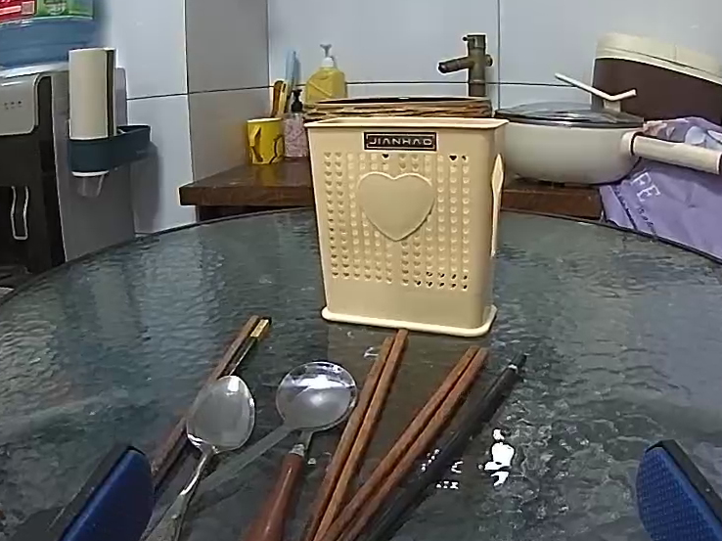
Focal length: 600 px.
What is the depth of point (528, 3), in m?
1.320
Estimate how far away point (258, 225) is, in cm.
81.0
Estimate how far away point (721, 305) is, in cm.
49.1
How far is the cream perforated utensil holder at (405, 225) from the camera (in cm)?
45.6
